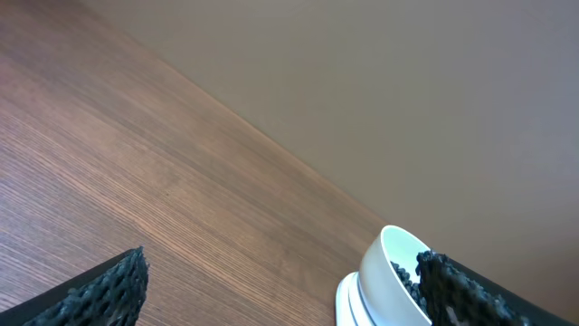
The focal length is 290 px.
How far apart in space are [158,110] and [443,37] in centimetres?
49.7

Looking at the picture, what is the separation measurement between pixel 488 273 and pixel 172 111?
80.6 centimetres

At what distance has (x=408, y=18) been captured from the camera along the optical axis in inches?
20.03

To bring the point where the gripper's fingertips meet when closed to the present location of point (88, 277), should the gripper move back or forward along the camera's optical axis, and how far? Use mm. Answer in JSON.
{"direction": "back", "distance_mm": 23}

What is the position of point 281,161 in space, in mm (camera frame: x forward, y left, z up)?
(573, 17, 5)

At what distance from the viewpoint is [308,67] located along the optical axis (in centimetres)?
55.8

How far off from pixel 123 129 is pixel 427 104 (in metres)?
0.519

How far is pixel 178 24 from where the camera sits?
54.6 cm

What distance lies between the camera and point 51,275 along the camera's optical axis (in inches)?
8.05

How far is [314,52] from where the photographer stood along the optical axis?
546 mm

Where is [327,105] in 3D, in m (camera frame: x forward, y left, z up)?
(0.585, -0.073, 0.117)

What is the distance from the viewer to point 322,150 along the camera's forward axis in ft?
2.052

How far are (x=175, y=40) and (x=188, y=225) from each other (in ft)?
1.325

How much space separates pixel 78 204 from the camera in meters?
0.255

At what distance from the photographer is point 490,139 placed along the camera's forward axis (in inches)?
22.93

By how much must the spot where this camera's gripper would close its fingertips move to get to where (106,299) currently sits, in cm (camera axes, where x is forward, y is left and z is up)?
(-1.9, 4.7, -0.2)

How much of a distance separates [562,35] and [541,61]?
4.4 cm

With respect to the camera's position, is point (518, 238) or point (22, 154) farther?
point (518, 238)

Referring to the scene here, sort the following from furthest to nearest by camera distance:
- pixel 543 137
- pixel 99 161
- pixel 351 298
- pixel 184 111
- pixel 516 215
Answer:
pixel 516 215 > pixel 543 137 > pixel 184 111 > pixel 351 298 > pixel 99 161

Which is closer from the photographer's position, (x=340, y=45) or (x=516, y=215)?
(x=340, y=45)

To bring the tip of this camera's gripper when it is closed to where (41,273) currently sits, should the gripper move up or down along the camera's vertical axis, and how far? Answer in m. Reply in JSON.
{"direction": "down", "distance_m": 0.042}

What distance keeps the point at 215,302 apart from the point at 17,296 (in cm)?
14.0

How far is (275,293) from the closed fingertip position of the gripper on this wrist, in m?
0.246

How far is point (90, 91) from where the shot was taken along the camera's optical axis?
1.239 ft

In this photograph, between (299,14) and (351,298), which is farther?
(299,14)

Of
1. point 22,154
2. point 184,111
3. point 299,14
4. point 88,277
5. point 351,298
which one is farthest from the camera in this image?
point 299,14

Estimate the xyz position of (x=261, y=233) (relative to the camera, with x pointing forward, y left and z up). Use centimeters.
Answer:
(37.8, 3.8, -8.9)
